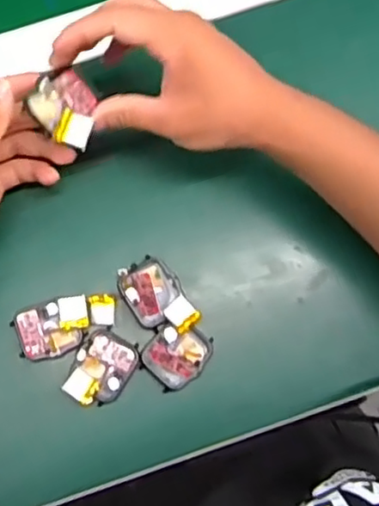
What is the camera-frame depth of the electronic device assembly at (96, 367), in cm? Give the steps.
Edge pixels: (122, 338), (77, 402)
Real size across the view ≈ 5.3 cm
Apparent size = sqrt((122 - 77)^2 + (402 - 338)^2) = 78 px
Focal length ≈ 630 px
Depth = focal length * real size / apparent size = 630 * 5.3 / 78 = 42.8 cm
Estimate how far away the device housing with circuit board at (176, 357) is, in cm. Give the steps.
Edge pixels: (201, 331), (155, 378)
Real size across the view ≈ 4.5 cm
Apparent size = sqrt((201 - 155)^2 + (378 - 331)^2) = 66 px
Depth = focal length * real size / apparent size = 630 * 4.5 / 66 = 43.0 cm
